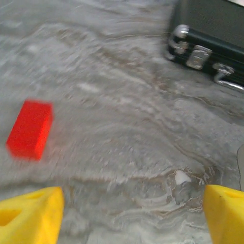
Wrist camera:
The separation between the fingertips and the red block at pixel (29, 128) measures 6.1 inches.
